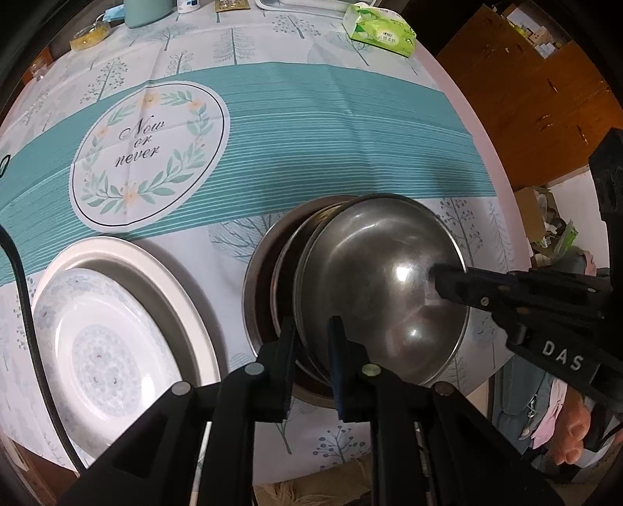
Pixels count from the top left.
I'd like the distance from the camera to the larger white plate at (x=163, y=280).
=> ~15.5 centimetres.
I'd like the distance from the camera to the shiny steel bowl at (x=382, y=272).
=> ~13.4 centimetres.
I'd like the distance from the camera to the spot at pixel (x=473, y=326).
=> ~24.0 centimetres.
